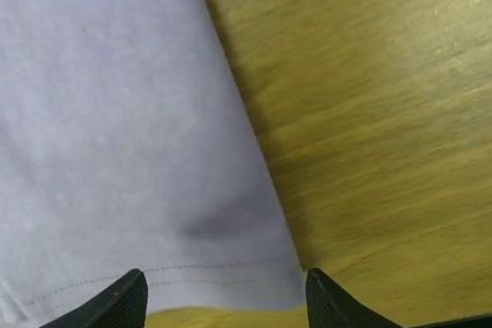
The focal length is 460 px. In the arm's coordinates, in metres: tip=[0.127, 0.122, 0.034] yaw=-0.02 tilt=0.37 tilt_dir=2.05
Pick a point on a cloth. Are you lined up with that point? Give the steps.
Cloth: pixel (60, 144)
Where the gripper would land: (237, 242)
Gap right in the picture ≈ -0.058 m
Gap up in the picture ≈ 0.037 m
Picture right, in the arm's axes = (cos(yaw), sin(yaw)) = (cos(-0.02), sin(-0.02)) = (1.000, -0.020)
Picture up, in the arm's axes = (-sin(yaw), cos(yaw)) = (0.020, 1.000)
Move = gap right * picture right + gap up * picture up = -0.058 * (1.000, -0.020) + 0.037 * (0.020, 1.000) = (-0.057, 0.038) m
Goal = tip + move = (0.127, 0.122) + (-0.057, 0.038) = (0.070, 0.160) m
Distance to move = sqrt((-0.057)^2 + 0.038^2) = 0.069 m
Lined up (within 0.02 m)? 0.069 >= 0.02, so no
